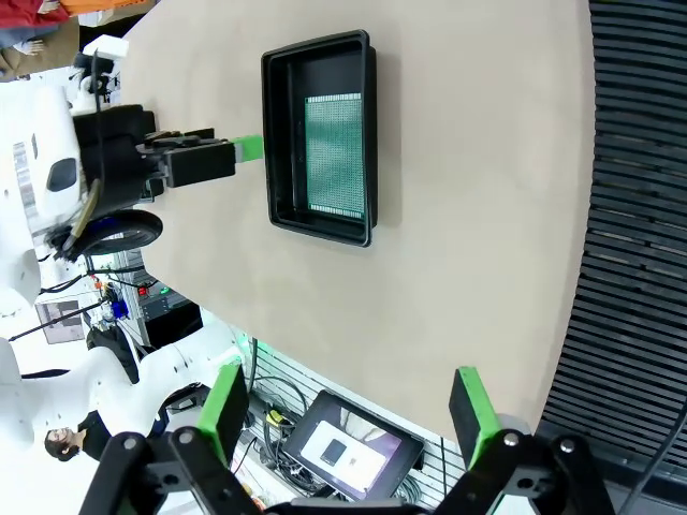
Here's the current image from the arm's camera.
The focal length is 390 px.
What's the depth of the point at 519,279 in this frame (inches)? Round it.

11 inches

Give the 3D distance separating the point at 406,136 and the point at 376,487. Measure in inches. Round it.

22 inches

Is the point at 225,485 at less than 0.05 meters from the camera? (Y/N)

N

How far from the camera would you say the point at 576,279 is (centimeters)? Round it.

25 centimeters

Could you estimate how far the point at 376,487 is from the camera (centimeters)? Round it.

57 centimeters

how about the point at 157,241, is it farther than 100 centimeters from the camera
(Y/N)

N

